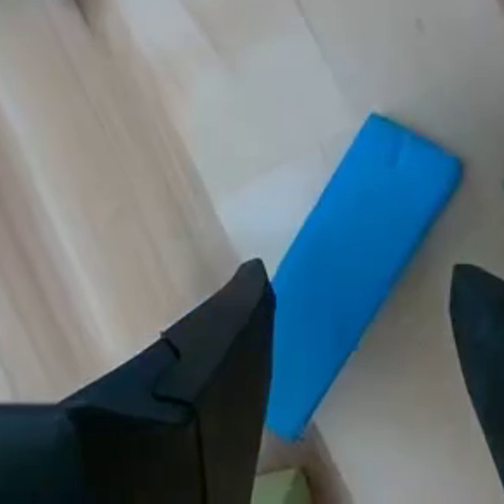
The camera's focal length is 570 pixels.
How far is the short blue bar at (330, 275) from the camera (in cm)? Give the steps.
Actual size ~ 2.5 cm
Edges: (288, 250), (380, 305)
Size in the image = sqrt((380 - 288)**2 + (305 - 250)**2) = 107 px
Depth = focal length * actual size / size in the image = 570 * 2.5 / 107 = 13.3 cm
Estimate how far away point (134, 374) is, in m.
0.064
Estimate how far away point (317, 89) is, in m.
0.144
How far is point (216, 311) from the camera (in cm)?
8.4
